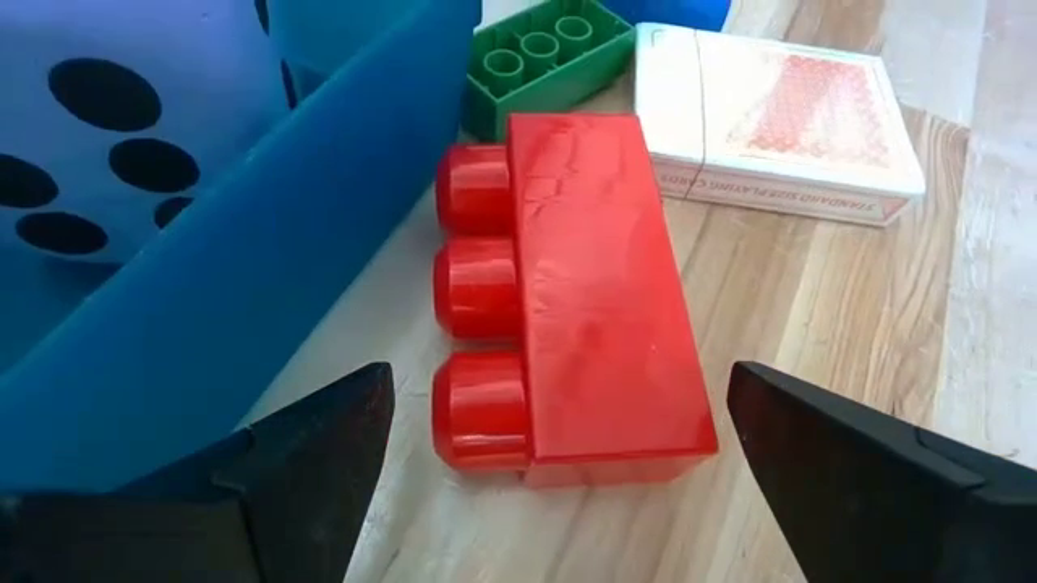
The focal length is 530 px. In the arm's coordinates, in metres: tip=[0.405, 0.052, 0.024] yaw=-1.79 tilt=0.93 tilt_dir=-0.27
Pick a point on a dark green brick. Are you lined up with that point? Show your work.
Dark green brick: pixel (543, 59)
Going straight down, the gripper lands at: (570, 388)
Gap right in the image ≈ -0.003 m
Gap up in the image ≈ 0.117 m
Image right, in the arm's axes = (cos(yaw), sin(yaw)) = (cos(-1.79), sin(-1.79)) = (-0.217, -0.976)
Image up, in the arm's axes = (-sin(yaw), cos(yaw)) = (0.976, -0.217)
Move = gap right · image right + gap up · image up = -0.003 · (-0.217, -0.976) + 0.117 · (0.976, -0.217) = (0.115, -0.022) m
Target = tip + move = (0.405, 0.052) + (0.115, -0.022) = (0.520, 0.030) m
Length of the move = √(0.115² + (-0.022)²) = 0.117 m
Lined up (within 0.02 m)? 0.117 ≥ 0.02, so no
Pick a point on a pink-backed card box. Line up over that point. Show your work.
Pink-backed card box: pixel (778, 120)
Going straight down, the gripper lands at: (570, 388)
Gap right in the image ≈ 0.075 m
Gap up in the image ≈ 0.098 m
Image right, in the arm's axes = (cos(yaw), sin(yaw)) = (cos(-1.79), sin(-1.79)) = (-0.217, -0.976)
Image up, in the arm's axes = (-sin(yaw), cos(yaw)) = (0.976, -0.217)
Move = gap right · image right + gap up · image up = 0.075 · (-0.217, -0.976) + 0.098 · (0.976, -0.217) = (0.079, -0.094) m
Target = tip + move = (0.405, 0.052) + (0.079, -0.094) = (0.484, -0.042) m
Length of the move = √(0.079² + (-0.094)²) = 0.123 m
Already lined up (within 0.02 m)? 0.123 ≥ 0.02, so no
